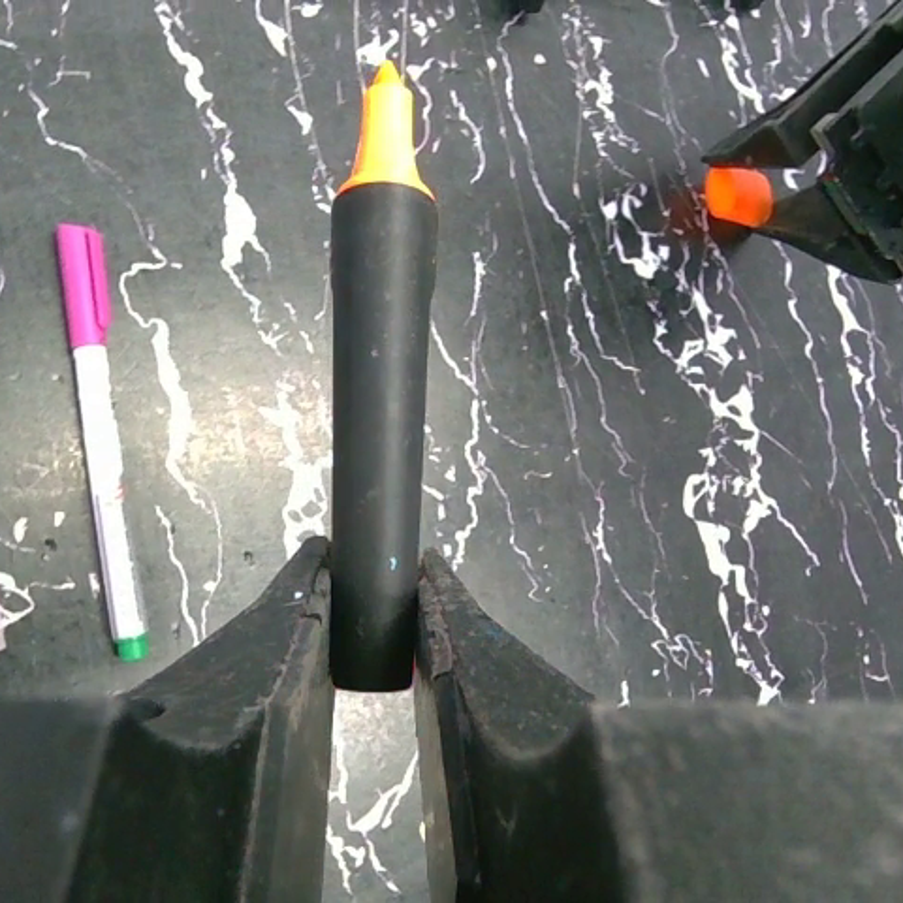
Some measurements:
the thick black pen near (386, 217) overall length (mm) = 98
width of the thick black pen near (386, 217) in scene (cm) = 1.4
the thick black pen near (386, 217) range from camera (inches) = 4.6
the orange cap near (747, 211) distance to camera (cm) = 39.0
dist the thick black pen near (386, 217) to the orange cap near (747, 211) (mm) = 335
